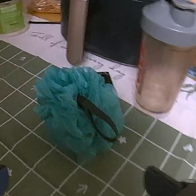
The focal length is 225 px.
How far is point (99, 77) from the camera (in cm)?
27.3
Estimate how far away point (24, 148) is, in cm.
31.2
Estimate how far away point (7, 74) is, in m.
0.42
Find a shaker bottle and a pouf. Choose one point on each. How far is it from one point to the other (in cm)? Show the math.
Shaker bottle: at (168, 55), depth ~ 25.4 cm
Pouf: at (80, 112), depth ~ 24.3 cm
Difference in the image plane ~ 13.0 cm
Depth difference = 25.4 - 24.3 = 1.1 cm
Straight-line distance = sqrt(difference in the image plane**2 + depth difference**2) = sqrt(13.0**2 + 1.1**2) = 13.0 cm
